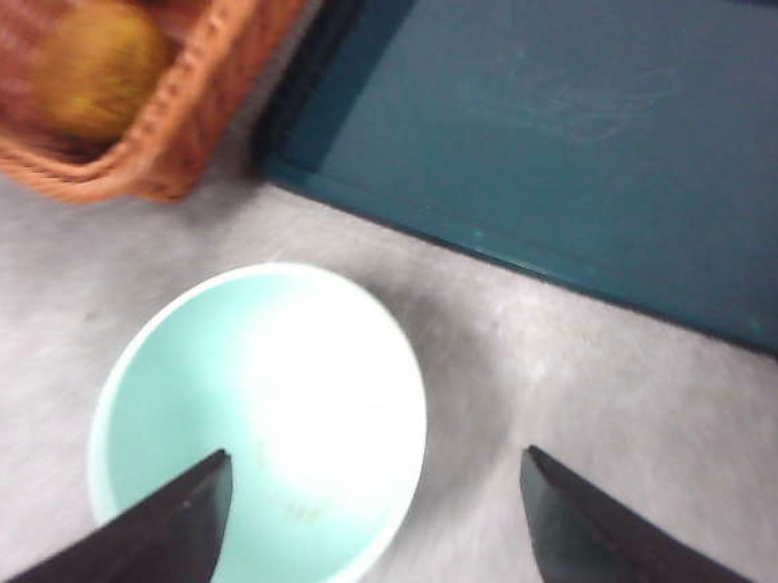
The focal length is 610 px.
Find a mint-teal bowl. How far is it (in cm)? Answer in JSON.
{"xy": [255, 432], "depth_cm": 26.3}
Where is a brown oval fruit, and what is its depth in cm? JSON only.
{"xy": [100, 62], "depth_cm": 30.2}
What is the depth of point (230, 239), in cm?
29.7
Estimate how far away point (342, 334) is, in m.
0.25
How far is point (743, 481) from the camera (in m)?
0.21
